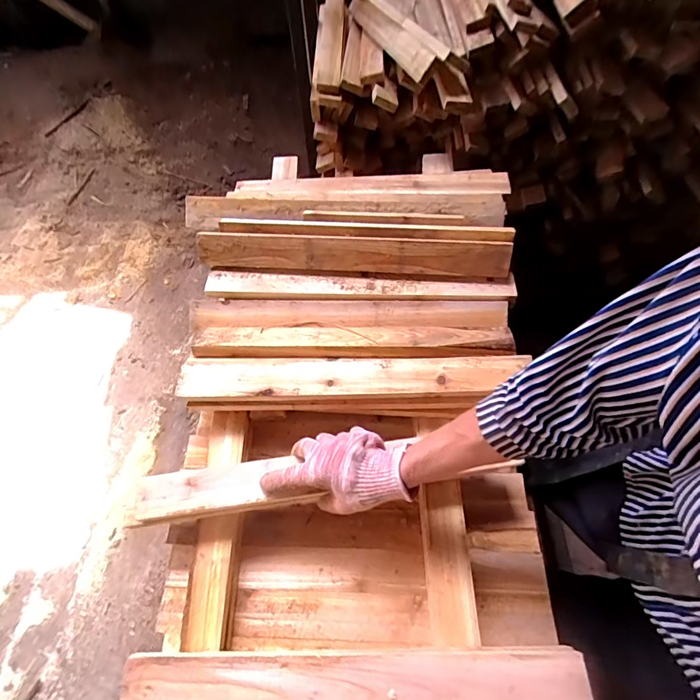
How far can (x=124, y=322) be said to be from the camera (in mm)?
1537

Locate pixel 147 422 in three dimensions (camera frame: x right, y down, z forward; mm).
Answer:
(-646, 232, 1331)

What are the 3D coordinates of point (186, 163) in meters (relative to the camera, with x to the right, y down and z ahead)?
(-0.813, -0.926, 2.066)

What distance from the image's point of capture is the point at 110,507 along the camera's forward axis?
119.6 centimetres

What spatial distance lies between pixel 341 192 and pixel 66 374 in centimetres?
121.9

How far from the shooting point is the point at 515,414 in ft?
1.266

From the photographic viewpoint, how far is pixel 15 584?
1.102 metres

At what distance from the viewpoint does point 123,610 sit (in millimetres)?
1084

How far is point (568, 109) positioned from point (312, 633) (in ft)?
3.447

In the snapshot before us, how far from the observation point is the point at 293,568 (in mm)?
563

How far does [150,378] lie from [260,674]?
3.829ft

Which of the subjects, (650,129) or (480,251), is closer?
(480,251)

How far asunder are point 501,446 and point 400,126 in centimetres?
94.4

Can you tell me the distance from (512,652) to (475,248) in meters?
0.521

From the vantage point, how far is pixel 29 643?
1.051m

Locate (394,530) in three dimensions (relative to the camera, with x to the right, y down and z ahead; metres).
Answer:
(0.062, 0.249, 0.573)

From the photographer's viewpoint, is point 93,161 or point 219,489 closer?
point 219,489

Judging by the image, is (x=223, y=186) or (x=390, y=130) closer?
(x=390, y=130)

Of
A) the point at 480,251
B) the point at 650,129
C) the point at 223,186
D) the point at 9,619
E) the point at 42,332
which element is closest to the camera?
the point at 480,251

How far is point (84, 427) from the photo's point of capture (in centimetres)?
132.5

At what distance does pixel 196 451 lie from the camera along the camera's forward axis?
0.648m

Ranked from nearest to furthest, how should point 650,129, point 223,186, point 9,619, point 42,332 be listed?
point 650,129 < point 9,619 < point 42,332 < point 223,186

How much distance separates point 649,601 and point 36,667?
53.02 inches
